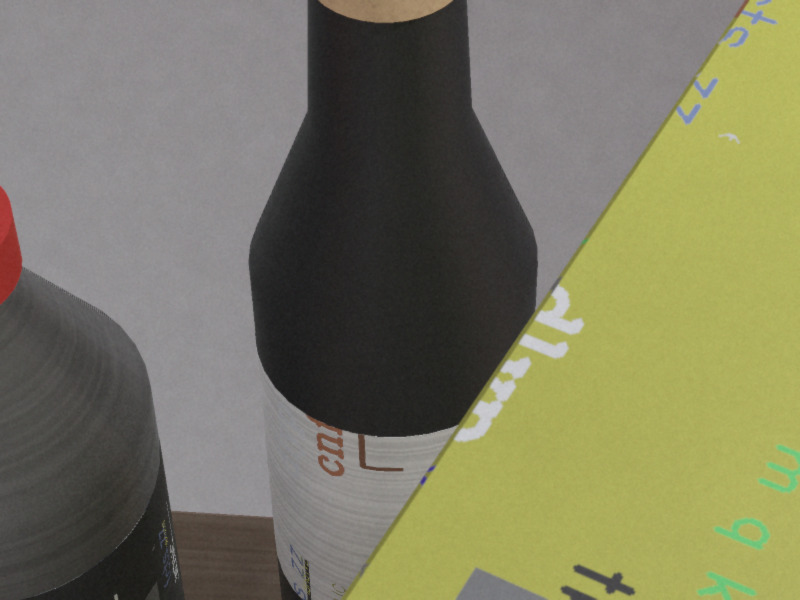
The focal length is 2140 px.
Which would the camera see as farther away: the spot at pixel (x=300, y=538) or the spot at pixel (x=137, y=83)? the spot at pixel (x=137, y=83)
Please give distance of the spot at pixel (x=381, y=222) from the spot at pixel (x=300, y=538). 4.1 inches
what is distance of the spot at pixel (x=381, y=222) to the camera 16.1 inches
Of the spot at pixel (x=199, y=288) and the spot at pixel (x=111, y=436), which lies nearer to the camera? the spot at pixel (x=111, y=436)
How far do you reckon the spot at pixel (x=137, y=83) is from the spot at pixel (x=649, y=258)? 65.1 inches
